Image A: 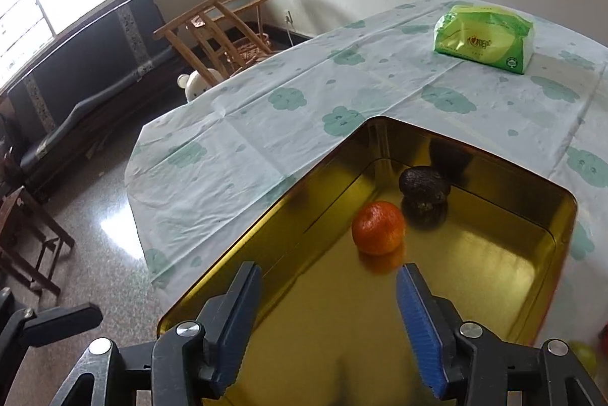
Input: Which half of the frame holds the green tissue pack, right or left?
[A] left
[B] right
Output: [B] right
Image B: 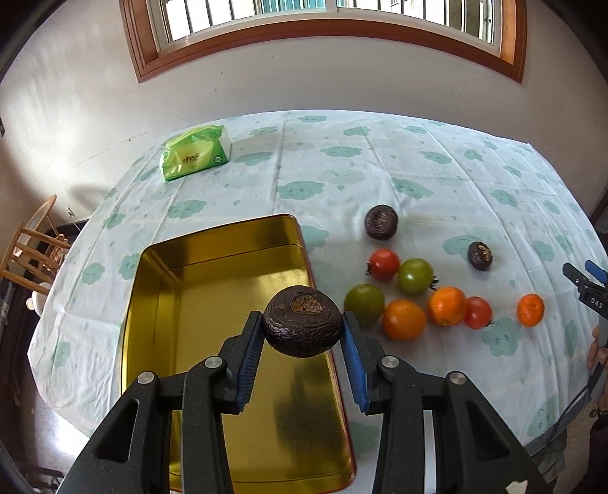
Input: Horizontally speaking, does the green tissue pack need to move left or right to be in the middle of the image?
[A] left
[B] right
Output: [B] right
